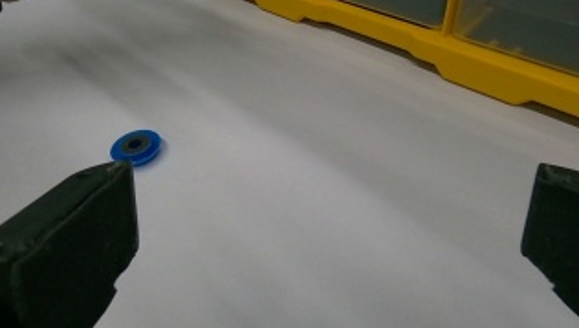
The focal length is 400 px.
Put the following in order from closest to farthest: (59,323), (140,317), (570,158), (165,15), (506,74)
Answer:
(59,323)
(140,317)
(570,158)
(506,74)
(165,15)

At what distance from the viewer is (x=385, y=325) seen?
0.160 meters

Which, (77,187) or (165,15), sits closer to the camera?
(77,187)

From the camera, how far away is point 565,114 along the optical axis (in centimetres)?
23.7

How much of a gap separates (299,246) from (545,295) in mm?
103

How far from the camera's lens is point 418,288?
17.0 centimetres

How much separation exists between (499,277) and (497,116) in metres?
0.111

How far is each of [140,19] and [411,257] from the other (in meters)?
0.326

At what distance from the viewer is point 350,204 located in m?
0.202

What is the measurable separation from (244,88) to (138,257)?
138 mm

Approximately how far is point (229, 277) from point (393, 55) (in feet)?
0.671

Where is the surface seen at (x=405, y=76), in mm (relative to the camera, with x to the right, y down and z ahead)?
(81, -62, 276)

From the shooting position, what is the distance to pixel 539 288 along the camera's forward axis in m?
0.166

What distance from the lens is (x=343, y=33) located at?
1.059ft

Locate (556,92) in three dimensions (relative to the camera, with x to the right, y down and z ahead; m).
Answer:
(0.152, -0.041, 0.224)

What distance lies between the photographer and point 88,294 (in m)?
0.074

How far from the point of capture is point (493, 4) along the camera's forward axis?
23.2cm

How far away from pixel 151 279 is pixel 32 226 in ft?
0.414

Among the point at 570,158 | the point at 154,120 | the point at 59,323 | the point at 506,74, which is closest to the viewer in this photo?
the point at 59,323

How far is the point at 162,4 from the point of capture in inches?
15.36

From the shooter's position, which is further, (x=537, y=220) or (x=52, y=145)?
(x=52, y=145)

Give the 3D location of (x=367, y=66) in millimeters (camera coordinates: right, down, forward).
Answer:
(57, -71, 288)

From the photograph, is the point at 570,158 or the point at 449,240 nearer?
the point at 449,240
